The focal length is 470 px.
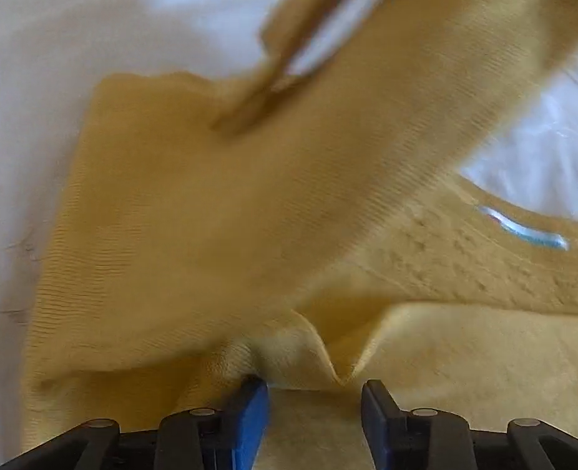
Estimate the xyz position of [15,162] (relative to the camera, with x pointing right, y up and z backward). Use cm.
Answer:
(-11.0, 3.2, -16.5)

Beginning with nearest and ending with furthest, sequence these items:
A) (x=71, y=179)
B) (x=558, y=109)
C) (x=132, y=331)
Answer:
(x=132, y=331)
(x=71, y=179)
(x=558, y=109)

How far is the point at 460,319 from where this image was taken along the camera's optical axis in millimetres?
175

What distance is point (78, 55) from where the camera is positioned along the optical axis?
0.688 ft

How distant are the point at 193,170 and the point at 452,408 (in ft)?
0.41

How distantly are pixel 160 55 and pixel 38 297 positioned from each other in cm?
14.2

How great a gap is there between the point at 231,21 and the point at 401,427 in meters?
0.24

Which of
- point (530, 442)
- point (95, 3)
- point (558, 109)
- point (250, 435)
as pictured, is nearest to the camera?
point (530, 442)

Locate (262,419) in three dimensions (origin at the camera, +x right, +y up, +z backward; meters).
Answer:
(-0.008, -0.052, -0.125)

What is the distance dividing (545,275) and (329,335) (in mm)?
121

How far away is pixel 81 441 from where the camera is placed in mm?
84

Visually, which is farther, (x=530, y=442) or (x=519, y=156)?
(x=519, y=156)

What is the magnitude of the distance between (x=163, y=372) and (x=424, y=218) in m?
0.13

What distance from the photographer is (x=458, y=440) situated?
83mm

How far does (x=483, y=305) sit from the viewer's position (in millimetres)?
183

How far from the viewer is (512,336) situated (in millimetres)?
178

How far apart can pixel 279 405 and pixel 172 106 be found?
0.396ft

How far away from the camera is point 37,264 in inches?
5.70

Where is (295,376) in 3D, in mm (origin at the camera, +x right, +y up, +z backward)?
(2, -44, -143)

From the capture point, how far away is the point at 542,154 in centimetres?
26.8

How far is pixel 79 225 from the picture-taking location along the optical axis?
14.8 centimetres

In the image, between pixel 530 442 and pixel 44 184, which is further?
pixel 44 184

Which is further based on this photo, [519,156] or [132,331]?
[519,156]
